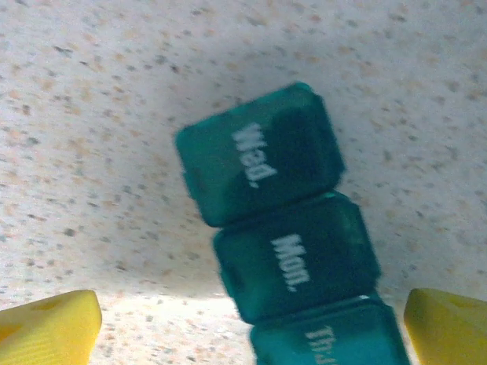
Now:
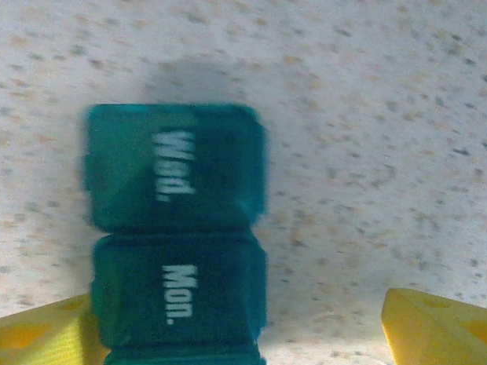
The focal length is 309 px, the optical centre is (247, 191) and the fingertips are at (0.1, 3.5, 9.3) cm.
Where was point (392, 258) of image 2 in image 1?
[456, 244]
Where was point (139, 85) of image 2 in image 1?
[208, 84]
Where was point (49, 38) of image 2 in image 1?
[140, 52]
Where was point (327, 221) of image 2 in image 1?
[384, 204]
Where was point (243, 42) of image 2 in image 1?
[299, 38]
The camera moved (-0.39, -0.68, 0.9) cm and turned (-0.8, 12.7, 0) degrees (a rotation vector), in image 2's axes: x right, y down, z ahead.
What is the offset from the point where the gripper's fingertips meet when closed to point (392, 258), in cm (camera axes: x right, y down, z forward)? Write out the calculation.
Same point in image 1: (456, 244)
Lens distortion: small
Corrected for the turn = (456, 244) rotated by (0.8, -12.7, 0) degrees = (368, 234)
Parallax in x = 368 - 392 = -24 px
Pixels from centre = 368 - 247 = 121 px
Depth = (focal length * move right - pixels from centre * move ahead) / parallax = (309 * (-0.39) - 121 * 0.9) / (-24) = (-120.51 - 108.9) / (-24) = -229.41 / (-24) = 9.6 cm
Right of the camera = (x - centre x) * depth / focal length = (392 - 247) * 9.6 / 309 = 4.5 cm
Down from the camera = (y - centre y) * depth / focal length = (258 - 191) * 9.6 / 309 = 2.1 cm
Offset = (right, down, depth) - fingertips = (4.5, 2.1, 9.6) - (0.1, 3.5, 9.3) = (4.4, -1.4, 0.3) cm
Between the fingers? maybe
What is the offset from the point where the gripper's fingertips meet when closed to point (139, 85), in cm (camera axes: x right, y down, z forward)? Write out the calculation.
Same point in image 1: (208, 84)
Lens distortion: small
Corrected for the turn = (208, 84) rotated by (0.8, -12.7, 0) degrees = (135, 73)
Parallax in y = 73 - 85 = -12 px
Pixels from centre = 73 - 191 = -118 px
Depth = (focal length * move down - pixels from centre * move ahead) / parallax = (309 * (-0.68) - (-118) * 0.9) / (-12) = (-210.12 - (-106.2)) / (-12) = -103.92 / (-12) = 8.7 cm
Right of the camera = (x - centre x) * depth / focal length = (139 - 247) * 8.7 / 309 = -3.0 cm
Down from the camera = (y - centre y) * depth / focal length = (85 - 191) * 8.7 / 309 = -3.0 cm
Offset = (right, down, depth) - fingertips = (-3.0, -3.0, 8.7) - (0.1, 3.5, 9.3) = (-3.1, -6.5, -0.6) cm
Between the fingers? no
